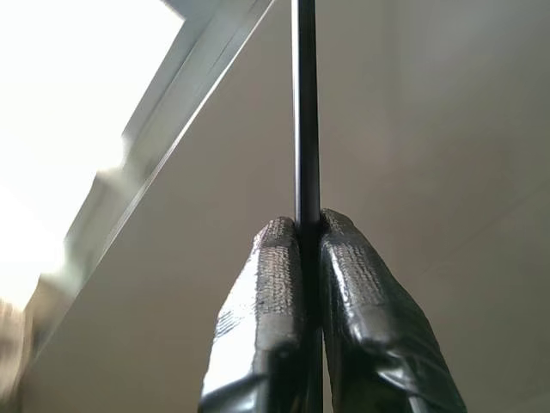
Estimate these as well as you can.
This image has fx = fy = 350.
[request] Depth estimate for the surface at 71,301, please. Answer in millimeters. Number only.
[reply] 377
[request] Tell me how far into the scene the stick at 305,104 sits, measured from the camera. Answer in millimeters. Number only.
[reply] 96
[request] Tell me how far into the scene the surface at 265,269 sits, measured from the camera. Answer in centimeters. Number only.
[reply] 6.8
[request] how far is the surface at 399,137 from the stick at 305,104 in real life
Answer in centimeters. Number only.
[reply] 18.2
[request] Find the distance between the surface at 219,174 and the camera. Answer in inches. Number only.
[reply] 11.2
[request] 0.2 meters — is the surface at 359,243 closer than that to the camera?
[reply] yes
